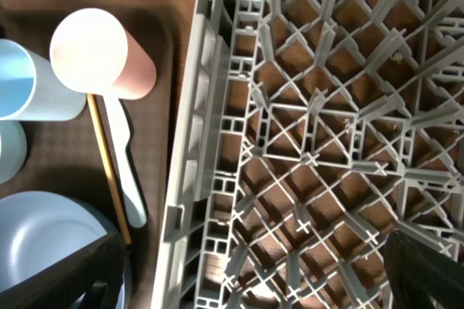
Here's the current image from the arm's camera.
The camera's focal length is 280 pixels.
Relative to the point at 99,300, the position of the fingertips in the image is higher.
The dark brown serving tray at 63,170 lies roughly 14 in from the fingertips.
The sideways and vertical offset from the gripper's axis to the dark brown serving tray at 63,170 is 9 in left and 4 in down.
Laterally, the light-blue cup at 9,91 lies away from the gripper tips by 10 in left.
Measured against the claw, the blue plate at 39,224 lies left.
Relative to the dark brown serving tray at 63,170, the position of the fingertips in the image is lower.
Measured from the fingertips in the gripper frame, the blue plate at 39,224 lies 10 in left, 6 in down and 8 in forward.
